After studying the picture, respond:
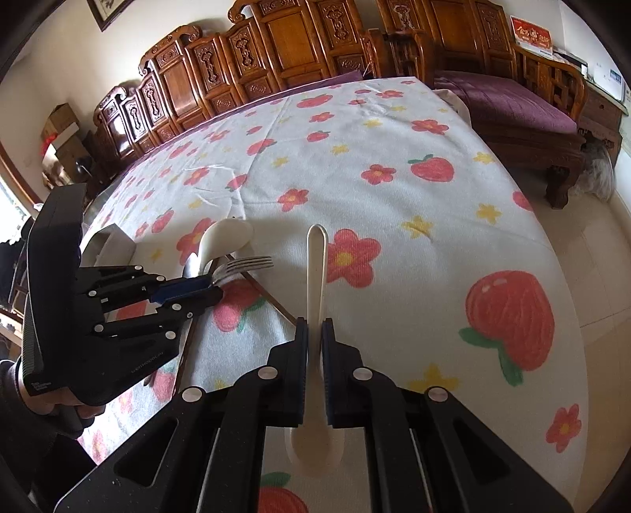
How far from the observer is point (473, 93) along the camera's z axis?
0.48 metres

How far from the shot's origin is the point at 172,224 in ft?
1.01

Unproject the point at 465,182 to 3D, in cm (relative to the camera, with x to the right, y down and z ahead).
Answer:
(15.1, -8.4, 19.9)

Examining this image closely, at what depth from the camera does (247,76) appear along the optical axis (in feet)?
3.07

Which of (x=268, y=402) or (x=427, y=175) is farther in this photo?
(x=427, y=175)

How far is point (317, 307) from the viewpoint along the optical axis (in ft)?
0.43

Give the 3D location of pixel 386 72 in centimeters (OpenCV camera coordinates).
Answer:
(19.7, -52.5, 48.3)

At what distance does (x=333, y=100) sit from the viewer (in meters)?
0.41

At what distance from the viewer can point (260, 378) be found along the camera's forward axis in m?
0.07

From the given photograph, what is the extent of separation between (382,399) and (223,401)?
5.2 centimetres

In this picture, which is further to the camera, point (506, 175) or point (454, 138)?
point (454, 138)

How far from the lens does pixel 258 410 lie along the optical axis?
0.06 m

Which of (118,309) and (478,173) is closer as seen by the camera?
(478,173)

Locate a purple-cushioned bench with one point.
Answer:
[512,106]

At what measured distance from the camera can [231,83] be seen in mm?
964

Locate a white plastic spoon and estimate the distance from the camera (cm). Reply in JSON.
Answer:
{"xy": [317, 276], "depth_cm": 14.1}

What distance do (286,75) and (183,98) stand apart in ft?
2.12

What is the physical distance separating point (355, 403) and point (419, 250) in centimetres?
13.9
